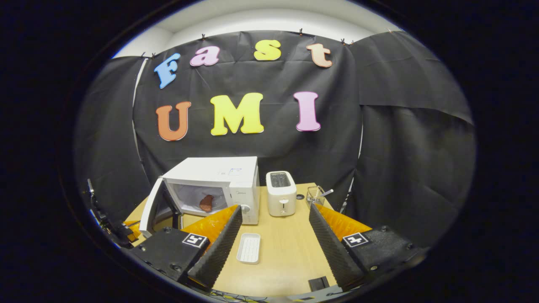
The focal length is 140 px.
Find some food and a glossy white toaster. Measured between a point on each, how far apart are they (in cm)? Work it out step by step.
Food: at (206, 202), depth: about 56.6 cm
Glossy white toaster: at (281, 193), depth: about 52.7 cm
Difference across the image: about 36.7 cm
Depth difference = 56.6 - 52.7 = 3.9 cm
Total distance = sqrt(difference across the image^2 + depth difference^2) = sqrt(36.7^2 + 3.9^2) = 36.9 cm
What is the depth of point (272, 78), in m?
0.782
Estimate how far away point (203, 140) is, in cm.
84.1
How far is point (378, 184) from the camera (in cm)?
69.5
